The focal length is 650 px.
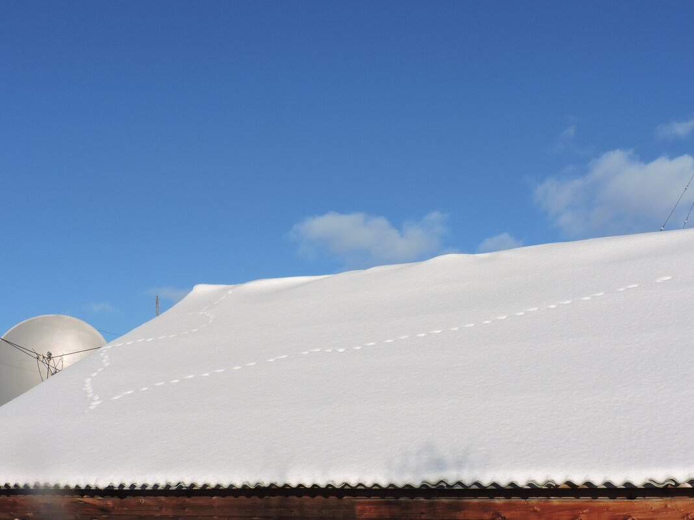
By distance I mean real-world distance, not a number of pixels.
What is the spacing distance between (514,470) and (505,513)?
46 centimetres

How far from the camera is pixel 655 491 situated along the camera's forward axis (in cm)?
415

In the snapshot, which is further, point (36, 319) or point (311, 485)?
point (36, 319)

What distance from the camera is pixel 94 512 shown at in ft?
18.4

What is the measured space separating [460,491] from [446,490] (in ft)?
0.32

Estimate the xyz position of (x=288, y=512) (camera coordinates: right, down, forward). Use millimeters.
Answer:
(-449, 1930, 4988)

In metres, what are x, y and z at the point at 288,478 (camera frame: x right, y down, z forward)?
(-0.42, 1.59, 4.75)

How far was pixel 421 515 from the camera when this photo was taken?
465cm

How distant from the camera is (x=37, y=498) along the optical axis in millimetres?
5824

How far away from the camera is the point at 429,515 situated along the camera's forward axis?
4.63m

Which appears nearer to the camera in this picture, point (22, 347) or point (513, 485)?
point (513, 485)

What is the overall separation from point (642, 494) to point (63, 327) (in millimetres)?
18691

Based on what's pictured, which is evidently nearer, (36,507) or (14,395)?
(36,507)

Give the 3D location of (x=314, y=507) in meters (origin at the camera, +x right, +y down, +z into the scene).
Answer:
(-0.25, 1.87, 4.92)

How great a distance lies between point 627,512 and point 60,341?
18415 millimetres

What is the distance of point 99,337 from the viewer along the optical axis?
20.4 metres

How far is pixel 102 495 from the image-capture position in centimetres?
557

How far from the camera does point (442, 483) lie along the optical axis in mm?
4367

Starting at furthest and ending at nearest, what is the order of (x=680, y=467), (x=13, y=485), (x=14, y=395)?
(x=14, y=395) → (x=13, y=485) → (x=680, y=467)

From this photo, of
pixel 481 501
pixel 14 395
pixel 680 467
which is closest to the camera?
pixel 680 467

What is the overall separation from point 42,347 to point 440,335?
15780 millimetres

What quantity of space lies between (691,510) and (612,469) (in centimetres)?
63

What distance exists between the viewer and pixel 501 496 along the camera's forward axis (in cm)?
449
